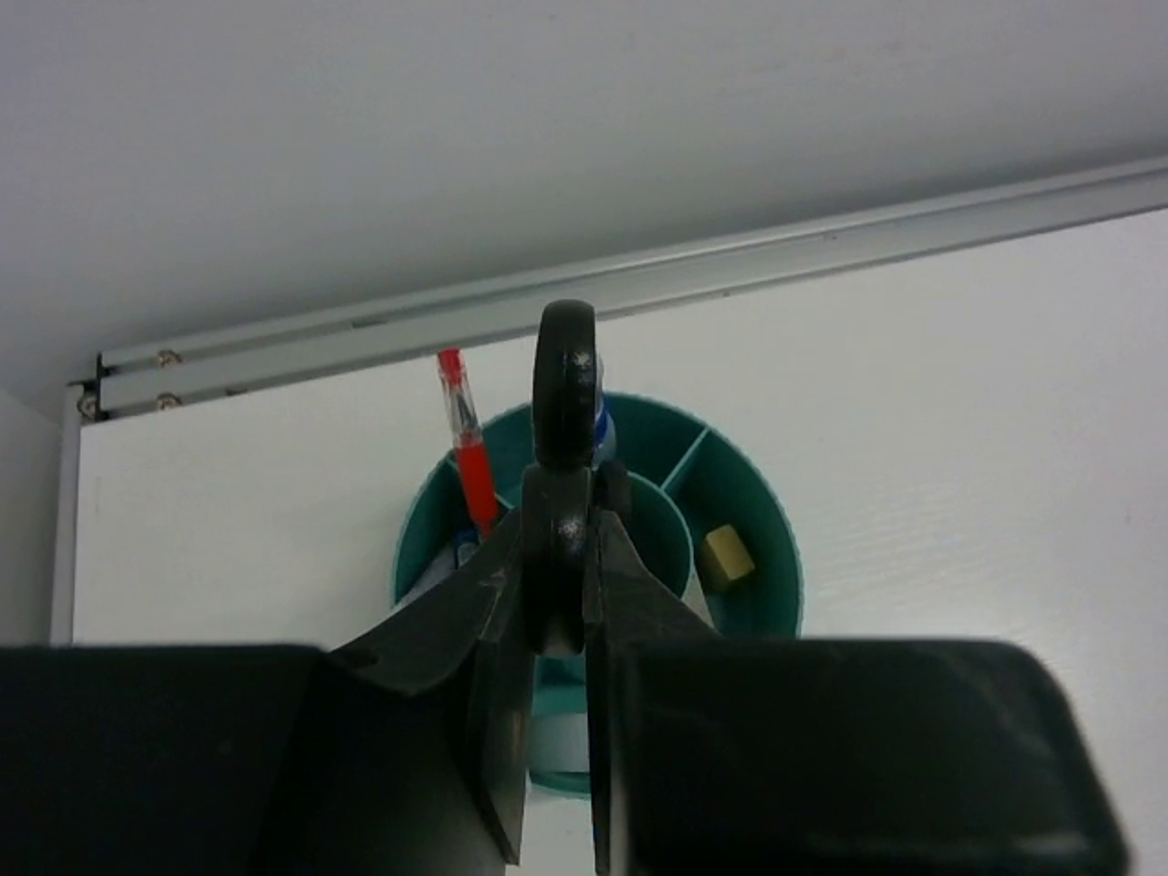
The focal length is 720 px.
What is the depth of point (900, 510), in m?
0.368
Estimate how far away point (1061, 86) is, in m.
0.443
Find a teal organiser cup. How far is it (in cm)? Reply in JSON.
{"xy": [785, 584], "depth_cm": 26.7}
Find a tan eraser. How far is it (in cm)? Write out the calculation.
Location: (727, 553)
Edge pixels: (708, 534), (733, 584)
Size in the image = sqrt((733 - 708)^2 + (584 - 534)^2) = 56 px
True size ≈ 2.3 cm
Depth = focal length * true size / size in the image = 720 * 2.3 / 56 = 29.6 cm
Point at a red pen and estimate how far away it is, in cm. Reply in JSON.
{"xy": [471, 466], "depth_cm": 25.2}
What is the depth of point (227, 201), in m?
0.373
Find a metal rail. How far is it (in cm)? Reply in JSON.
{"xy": [730, 256], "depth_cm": 45.4}
